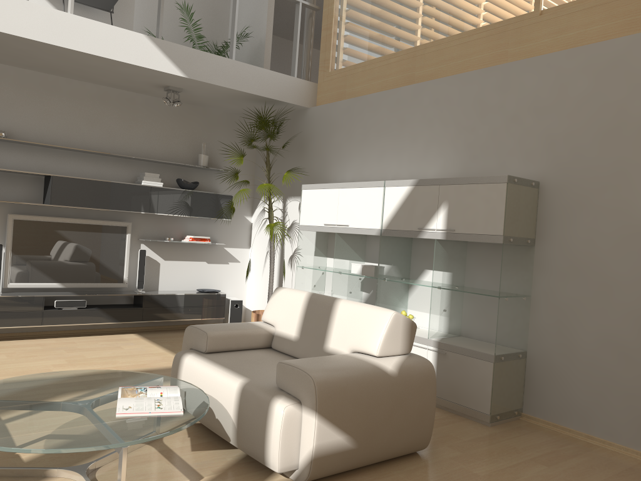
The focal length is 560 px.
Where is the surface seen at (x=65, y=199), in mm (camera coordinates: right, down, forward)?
(-2563, -412, 5578)

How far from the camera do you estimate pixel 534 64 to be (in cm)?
417

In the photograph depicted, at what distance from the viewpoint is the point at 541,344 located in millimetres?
4020

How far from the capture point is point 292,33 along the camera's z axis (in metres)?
11.6

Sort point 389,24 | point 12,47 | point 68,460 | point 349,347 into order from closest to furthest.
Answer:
point 68,460 < point 349,347 < point 12,47 < point 389,24

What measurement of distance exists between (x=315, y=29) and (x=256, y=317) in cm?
722

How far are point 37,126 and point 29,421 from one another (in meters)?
4.16

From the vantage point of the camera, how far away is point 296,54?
248 inches

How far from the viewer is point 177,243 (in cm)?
665

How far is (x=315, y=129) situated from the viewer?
20.6 ft

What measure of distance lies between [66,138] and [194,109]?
1.53 m

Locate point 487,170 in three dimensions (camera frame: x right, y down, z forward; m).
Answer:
(1.34, -0.56, 4.45)

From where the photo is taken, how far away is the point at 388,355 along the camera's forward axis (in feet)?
10.5

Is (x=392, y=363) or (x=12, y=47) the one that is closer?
(x=392, y=363)

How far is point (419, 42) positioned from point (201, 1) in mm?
3993

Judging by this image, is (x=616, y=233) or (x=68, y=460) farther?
(x=616, y=233)

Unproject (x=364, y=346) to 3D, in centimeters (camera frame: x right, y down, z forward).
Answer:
(25, 61, 320)

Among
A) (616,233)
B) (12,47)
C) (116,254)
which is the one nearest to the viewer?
(616,233)

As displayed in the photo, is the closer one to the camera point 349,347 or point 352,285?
point 349,347

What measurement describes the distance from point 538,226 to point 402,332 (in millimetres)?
1536

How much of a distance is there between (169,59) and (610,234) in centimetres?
413

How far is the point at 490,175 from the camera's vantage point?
4428 mm

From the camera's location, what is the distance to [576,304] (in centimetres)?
383
